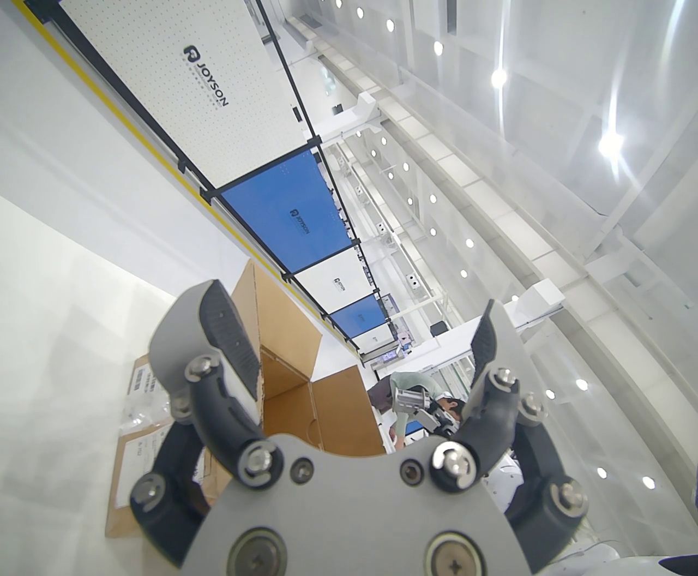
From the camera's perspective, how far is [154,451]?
0.987ft

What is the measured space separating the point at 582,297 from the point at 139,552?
237.99 inches

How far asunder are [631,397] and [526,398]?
6253mm

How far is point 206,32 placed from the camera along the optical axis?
1.47 metres

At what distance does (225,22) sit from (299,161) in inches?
39.59

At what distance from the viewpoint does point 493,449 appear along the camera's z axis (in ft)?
0.21

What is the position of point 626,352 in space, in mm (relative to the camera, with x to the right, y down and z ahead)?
(4330, 1052, 3891)

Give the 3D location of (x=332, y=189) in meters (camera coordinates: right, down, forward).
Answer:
(-0.243, -0.998, 2.630)

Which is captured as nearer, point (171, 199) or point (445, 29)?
point (171, 199)

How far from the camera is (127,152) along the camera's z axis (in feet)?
5.02

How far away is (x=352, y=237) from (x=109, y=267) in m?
2.88

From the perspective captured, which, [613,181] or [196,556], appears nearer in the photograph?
[196,556]

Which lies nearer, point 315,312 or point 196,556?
point 196,556

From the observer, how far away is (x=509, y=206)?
5532mm

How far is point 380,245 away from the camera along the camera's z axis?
7560mm

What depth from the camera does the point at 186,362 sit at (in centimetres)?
7.8

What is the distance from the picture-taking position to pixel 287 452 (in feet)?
0.20
